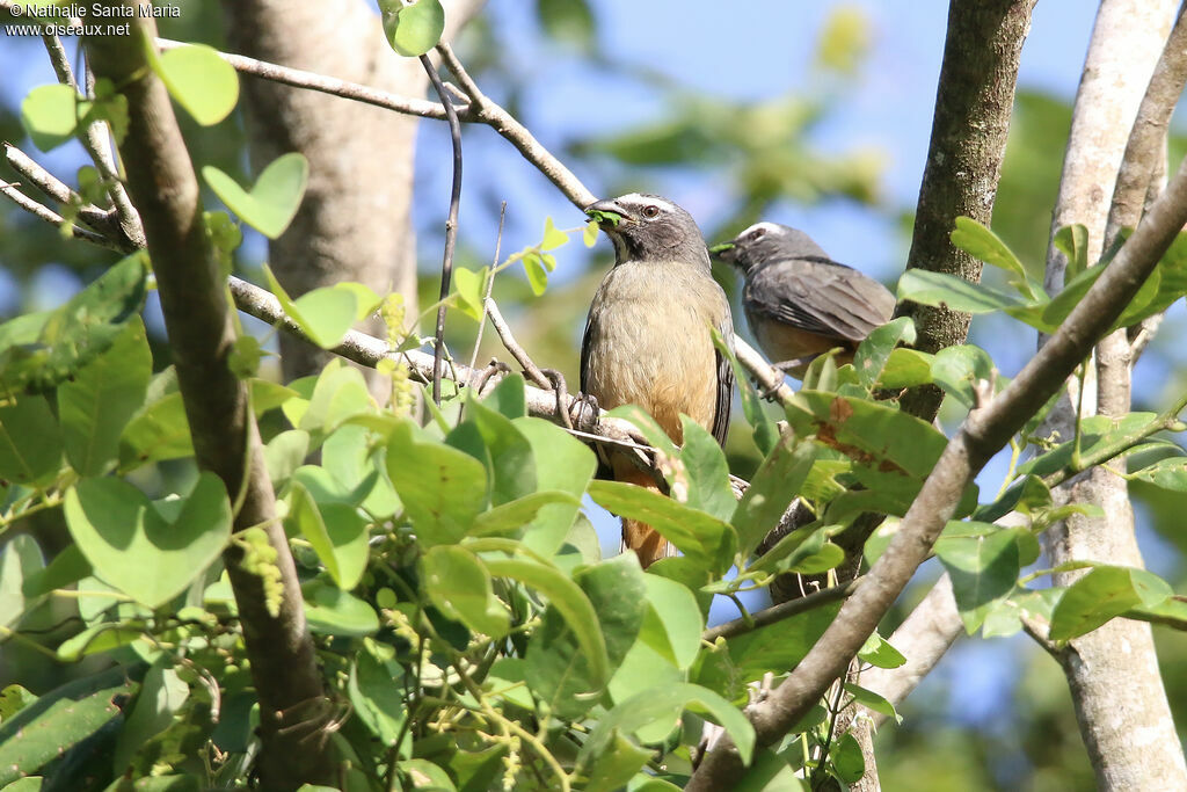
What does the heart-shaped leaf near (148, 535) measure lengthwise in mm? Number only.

64

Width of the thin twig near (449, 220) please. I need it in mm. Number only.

5

